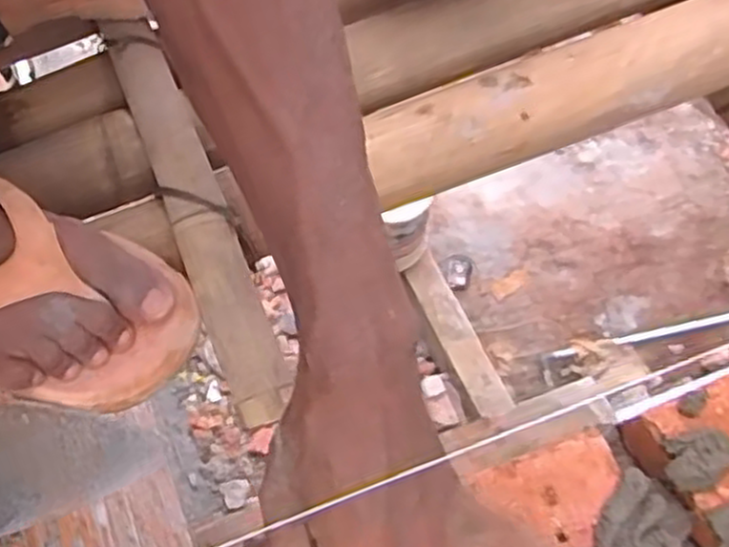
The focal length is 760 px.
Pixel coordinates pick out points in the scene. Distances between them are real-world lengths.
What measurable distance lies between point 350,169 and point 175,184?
17.6 centimetres

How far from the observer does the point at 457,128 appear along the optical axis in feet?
1.658

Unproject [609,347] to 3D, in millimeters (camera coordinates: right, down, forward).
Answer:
(808, 250, 2853)

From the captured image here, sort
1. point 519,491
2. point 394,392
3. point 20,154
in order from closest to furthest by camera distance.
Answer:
point 394,392 → point 519,491 → point 20,154

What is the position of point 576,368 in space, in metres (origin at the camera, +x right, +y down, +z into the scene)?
(0.690, 0.315, 2.797)

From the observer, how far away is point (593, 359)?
2812 millimetres

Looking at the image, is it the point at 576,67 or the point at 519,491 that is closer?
the point at 519,491

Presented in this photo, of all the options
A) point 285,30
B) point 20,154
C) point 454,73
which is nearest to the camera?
point 285,30

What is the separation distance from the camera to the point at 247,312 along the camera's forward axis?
1.429 ft

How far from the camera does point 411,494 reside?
1.093 feet

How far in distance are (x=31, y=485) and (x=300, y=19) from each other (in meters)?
0.284

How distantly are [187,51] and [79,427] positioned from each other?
22.5cm

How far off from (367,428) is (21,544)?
0.514m

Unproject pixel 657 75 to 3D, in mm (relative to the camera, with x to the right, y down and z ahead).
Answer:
(183, -128, 536)

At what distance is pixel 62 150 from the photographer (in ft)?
1.573

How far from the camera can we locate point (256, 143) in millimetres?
321

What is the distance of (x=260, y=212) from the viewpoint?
33.5cm

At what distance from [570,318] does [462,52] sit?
7.872 ft

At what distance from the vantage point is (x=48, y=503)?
15.62 inches

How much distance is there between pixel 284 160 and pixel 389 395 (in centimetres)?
11.0

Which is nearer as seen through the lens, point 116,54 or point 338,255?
point 338,255

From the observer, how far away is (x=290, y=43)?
1.011 feet

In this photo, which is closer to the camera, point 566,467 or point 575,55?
point 566,467
